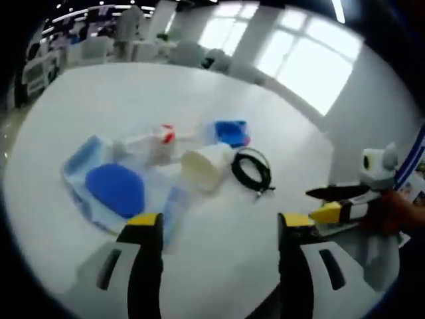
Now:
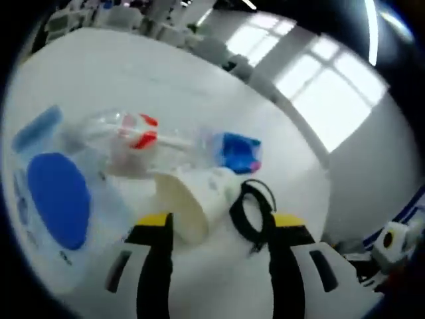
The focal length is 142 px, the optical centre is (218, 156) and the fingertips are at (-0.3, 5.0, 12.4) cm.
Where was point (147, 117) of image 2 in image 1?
[165, 125]
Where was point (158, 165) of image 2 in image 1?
[178, 152]
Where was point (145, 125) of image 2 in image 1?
[165, 129]
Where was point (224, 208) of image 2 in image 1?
[226, 169]
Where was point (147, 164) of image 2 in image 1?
[171, 154]
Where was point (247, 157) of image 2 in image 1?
[238, 134]
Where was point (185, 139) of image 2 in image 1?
[189, 133]
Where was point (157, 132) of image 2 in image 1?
[174, 132]
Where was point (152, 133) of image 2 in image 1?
[171, 133]
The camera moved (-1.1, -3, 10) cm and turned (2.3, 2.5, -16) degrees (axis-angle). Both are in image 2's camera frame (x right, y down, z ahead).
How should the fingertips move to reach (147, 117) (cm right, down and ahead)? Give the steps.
Same point in image 1: (165, 125)
Lens distortion: too large to triangulate
Depth ≈ 13.7 cm
Right of the camera ≈ -7.8 cm
Down from the camera ≈ -4.2 cm
From the fingertips = (right, down, depth) - fingertips = (-7.8, -4.2, 13.7) - (-0.3, 5.0, 12.4) = (-7.5, -9.2, 1.3) cm
Between the fingers? no
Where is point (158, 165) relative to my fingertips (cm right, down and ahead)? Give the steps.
Same point in image 1: (178, 152)
Lens distortion: small
Without the rotation = (178, 152) rotated by (-2.3, -2.5, 16) degrees = (173, 146)
Parallax in y = 146 - 165 = -19 px
Pixels from centre = 146 - 156 = -10 px
Depth = (focal length · move down - pixels from centre · move ahead) / parallax = (142 · (-3) - (-10) · 10) / (-19) = (-426 - (-100)) / (-19) = -326 / (-19) = 17.2 cm
Right of the camera ≈ -7.8 cm
Down from the camera ≈ 1.2 cm
From the fingertips = (right, down, depth) - fingertips = (-7.8, 1.2, 17.2) - (-0.3, 5.0, 12.4) = (-7.5, -3.8, 4.8) cm
Between the fingers? no
